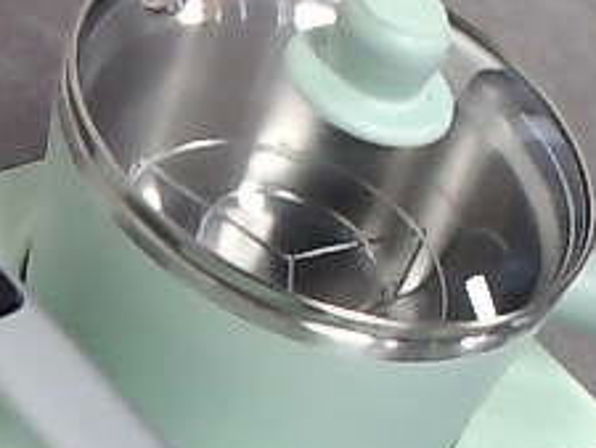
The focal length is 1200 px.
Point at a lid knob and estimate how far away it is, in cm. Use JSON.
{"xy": [361, 67], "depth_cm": 31.4}
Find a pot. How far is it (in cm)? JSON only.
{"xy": [250, 120], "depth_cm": 35.6}
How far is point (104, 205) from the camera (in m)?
0.303
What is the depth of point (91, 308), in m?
0.327
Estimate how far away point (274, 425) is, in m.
0.325
